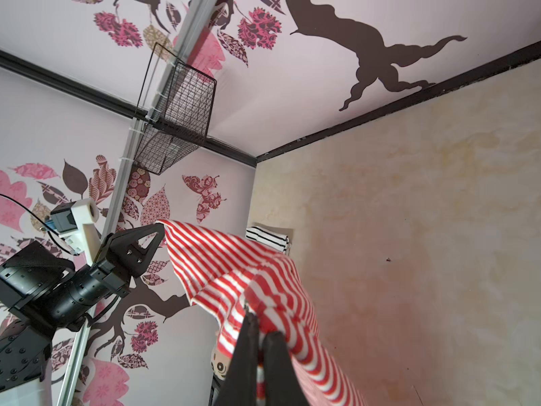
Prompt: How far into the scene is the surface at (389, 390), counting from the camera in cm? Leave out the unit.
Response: 39.8

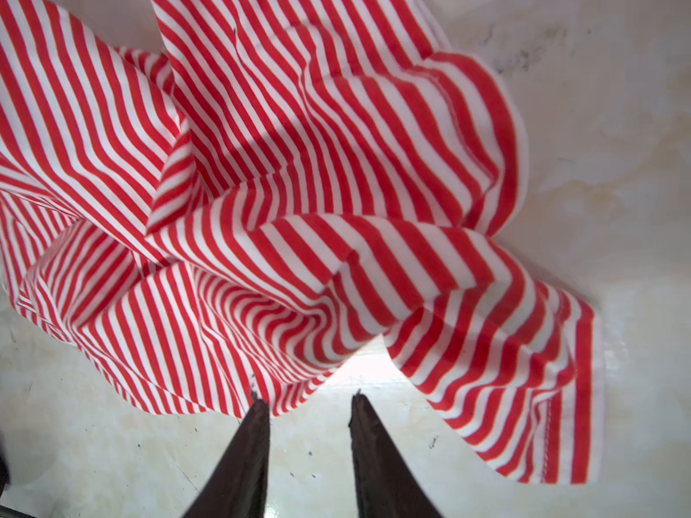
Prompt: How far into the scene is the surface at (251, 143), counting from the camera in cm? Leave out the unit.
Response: 14.8

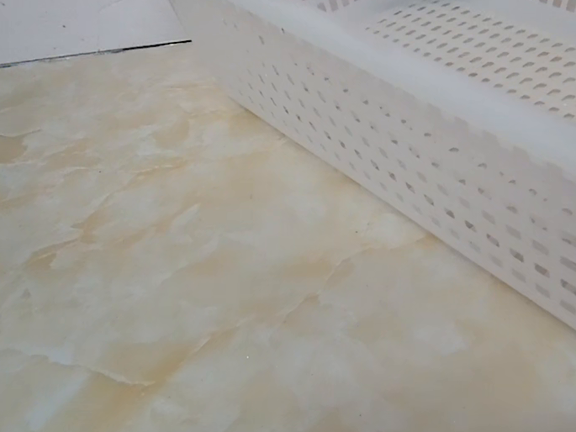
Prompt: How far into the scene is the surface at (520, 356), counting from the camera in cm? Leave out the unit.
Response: 19.9

